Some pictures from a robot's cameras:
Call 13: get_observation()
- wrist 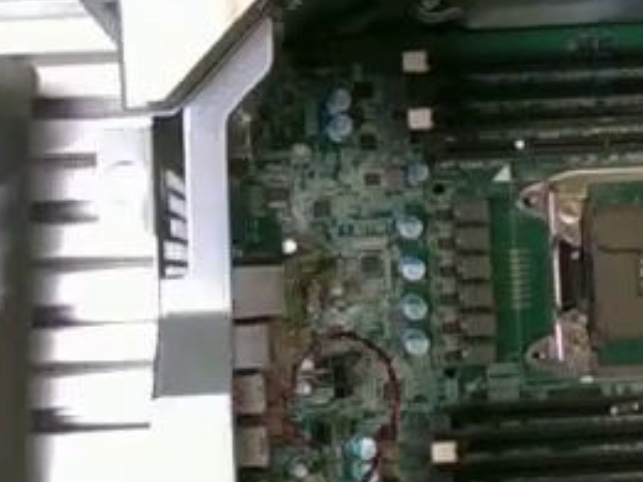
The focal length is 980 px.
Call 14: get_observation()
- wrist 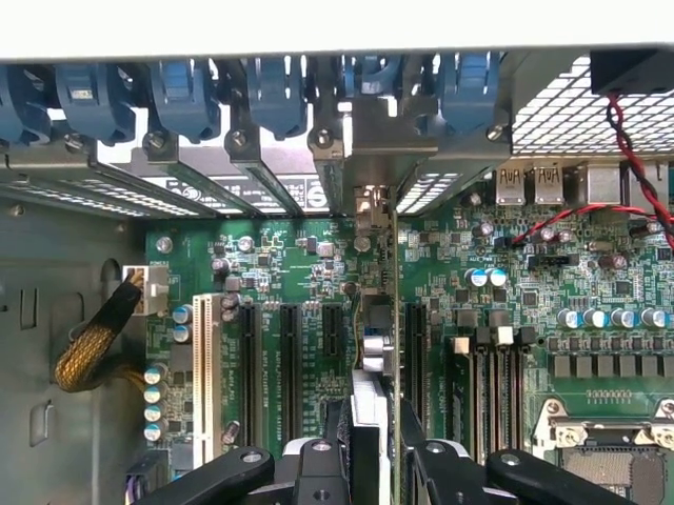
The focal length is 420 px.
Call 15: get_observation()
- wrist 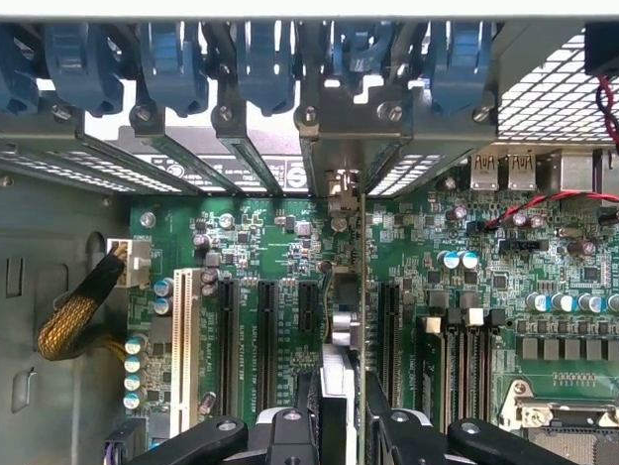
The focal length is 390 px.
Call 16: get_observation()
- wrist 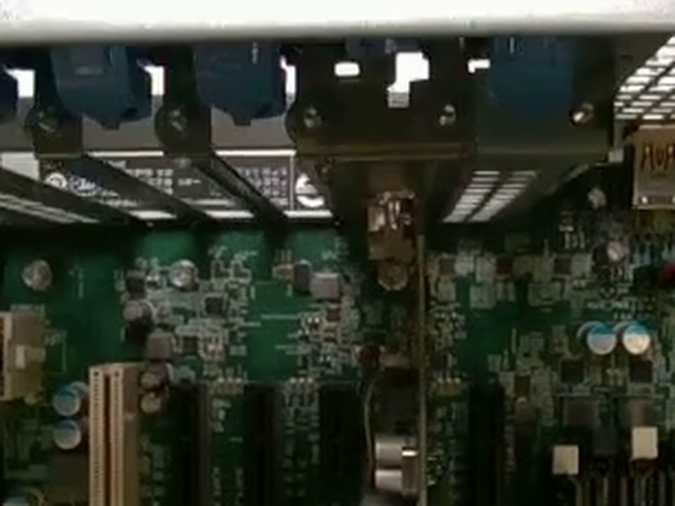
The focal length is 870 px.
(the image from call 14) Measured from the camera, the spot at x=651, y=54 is 2.6 inches away.
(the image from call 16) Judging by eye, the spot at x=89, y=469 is 9.3 inches from the camera.
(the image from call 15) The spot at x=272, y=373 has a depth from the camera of 7.8 inches.
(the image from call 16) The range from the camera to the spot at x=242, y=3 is 3.6 inches.
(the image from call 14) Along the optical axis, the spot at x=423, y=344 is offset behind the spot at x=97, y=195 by 2.5 inches.
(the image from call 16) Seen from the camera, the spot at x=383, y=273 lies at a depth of 9.4 inches.
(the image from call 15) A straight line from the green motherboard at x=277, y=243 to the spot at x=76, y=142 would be 4.6 inches long.
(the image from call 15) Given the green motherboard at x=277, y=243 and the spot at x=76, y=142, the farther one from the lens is the green motherboard at x=277, y=243.
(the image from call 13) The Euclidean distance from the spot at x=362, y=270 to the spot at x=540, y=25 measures 4.3 inches.
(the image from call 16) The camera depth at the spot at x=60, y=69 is 4.8 inches.
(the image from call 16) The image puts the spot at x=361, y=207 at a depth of 8.0 inches.
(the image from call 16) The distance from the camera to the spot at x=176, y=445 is 9.4 inches.
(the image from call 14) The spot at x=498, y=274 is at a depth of 7.8 inches.
